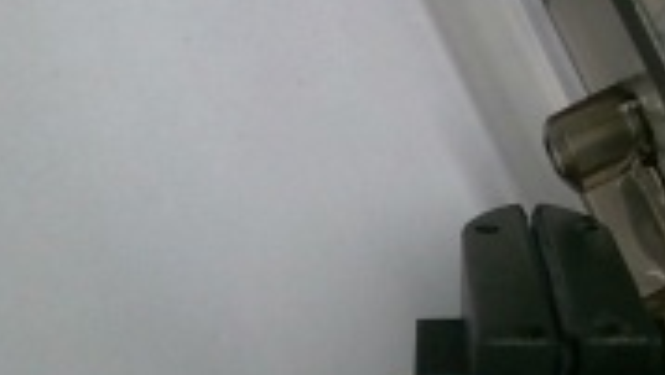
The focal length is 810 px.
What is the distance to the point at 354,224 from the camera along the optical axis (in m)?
0.116

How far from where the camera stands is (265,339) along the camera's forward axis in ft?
0.378

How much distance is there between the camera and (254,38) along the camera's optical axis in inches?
4.82

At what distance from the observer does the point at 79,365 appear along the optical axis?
0.385ft

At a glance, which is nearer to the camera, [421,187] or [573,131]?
[573,131]

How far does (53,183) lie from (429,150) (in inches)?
2.11

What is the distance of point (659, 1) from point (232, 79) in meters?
0.061

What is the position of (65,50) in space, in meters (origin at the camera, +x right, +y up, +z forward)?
(-0.038, 0.020, 0.125)

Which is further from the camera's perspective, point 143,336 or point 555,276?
point 143,336

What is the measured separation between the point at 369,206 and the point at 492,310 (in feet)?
0.141

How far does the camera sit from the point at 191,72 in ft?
0.403

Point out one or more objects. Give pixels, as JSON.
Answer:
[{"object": "small clear latch", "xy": [640, 224]}]

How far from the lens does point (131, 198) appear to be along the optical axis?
0.120 metres

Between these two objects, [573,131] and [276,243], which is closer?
[573,131]

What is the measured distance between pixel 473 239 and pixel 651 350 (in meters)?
0.026

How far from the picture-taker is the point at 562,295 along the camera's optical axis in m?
0.076

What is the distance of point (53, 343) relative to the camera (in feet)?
0.388

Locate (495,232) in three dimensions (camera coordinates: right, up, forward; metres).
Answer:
(0.019, -0.005, 0.090)
